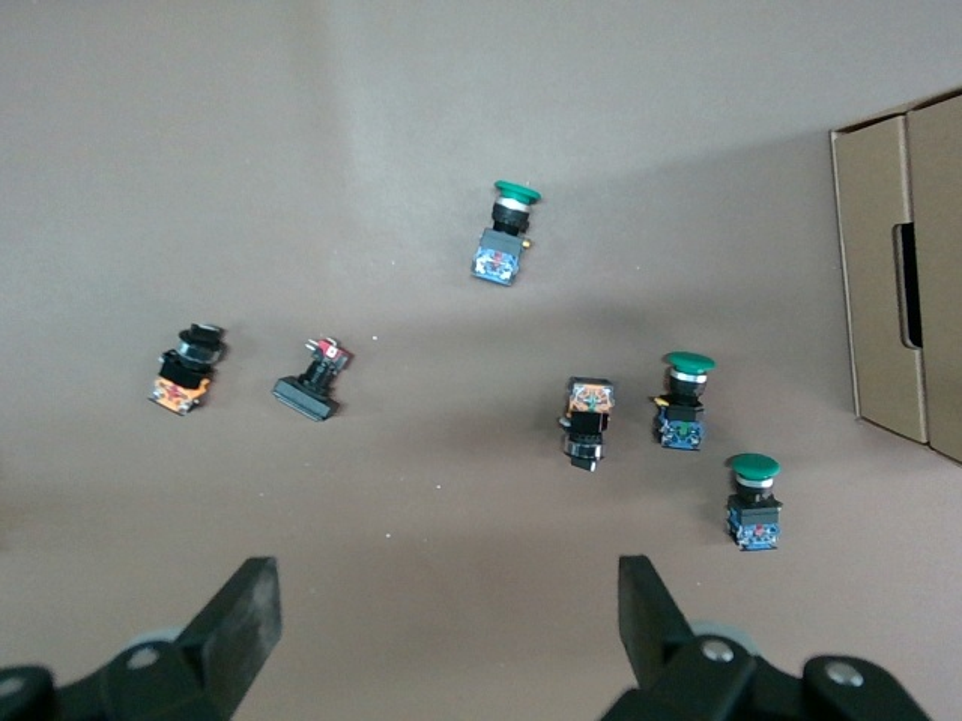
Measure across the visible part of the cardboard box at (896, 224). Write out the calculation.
True size ≈ 23.5 cm
Opposite edges: (896, 108), (896, 431)
Apparent size = 431 - 108 = 323 px
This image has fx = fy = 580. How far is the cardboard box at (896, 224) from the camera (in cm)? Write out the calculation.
Depth = focal length * true size / apparent size = 580 * 23.5 / 323 = 42.2 cm
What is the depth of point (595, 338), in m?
0.495
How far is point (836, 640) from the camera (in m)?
0.540
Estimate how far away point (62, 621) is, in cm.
56.2
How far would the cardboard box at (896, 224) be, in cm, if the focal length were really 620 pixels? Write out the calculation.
Depth = focal length * true size / apparent size = 620 * 23.5 / 323 = 45.1 cm
